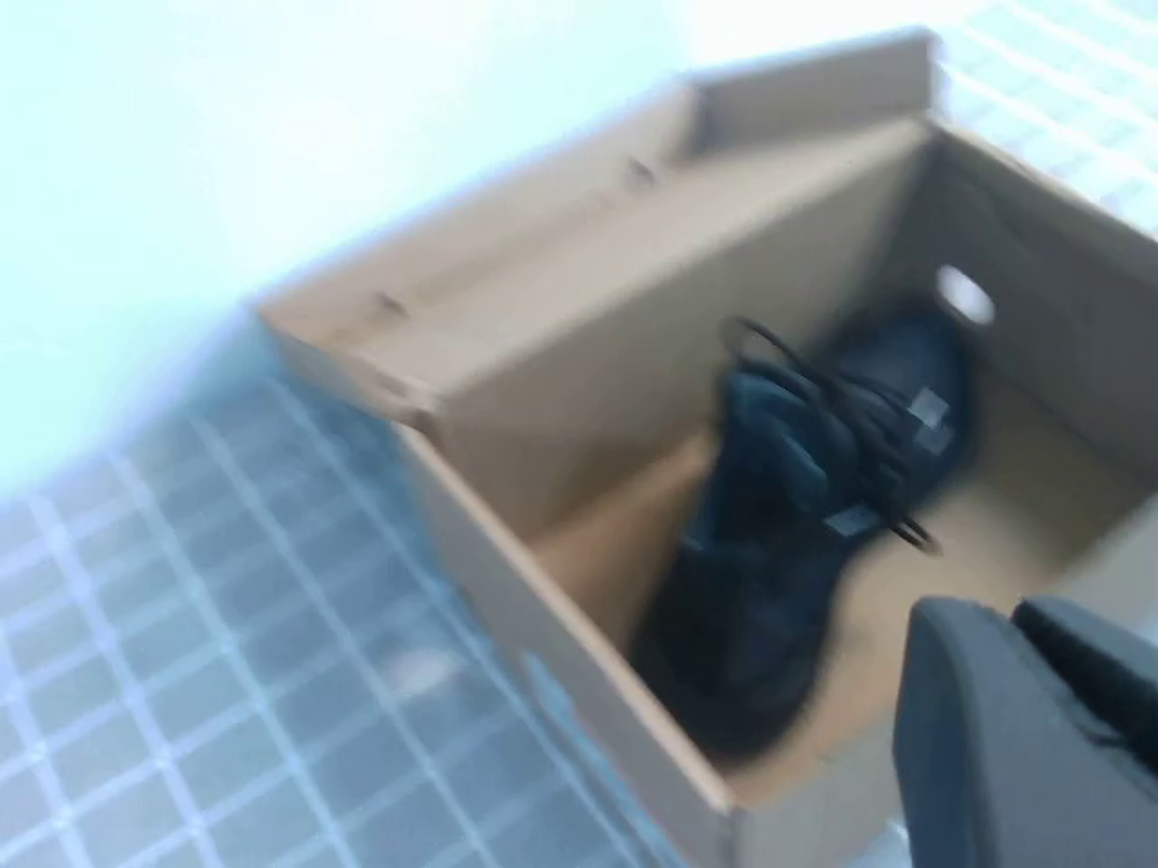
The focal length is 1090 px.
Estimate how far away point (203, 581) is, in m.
0.577
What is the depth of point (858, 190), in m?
0.537
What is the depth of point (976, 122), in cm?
75.6
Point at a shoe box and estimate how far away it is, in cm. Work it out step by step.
Location: (532, 330)
Edges: (488, 628), (1080, 199)
Size in pixels = sqrt((1080 - 488)^2 + (628 - 199)^2) = 731 px
True size ≈ 33.5 cm
Depth = focal length * true size / size in pixels = 1090 * 33.5 / 731 = 50.0 cm
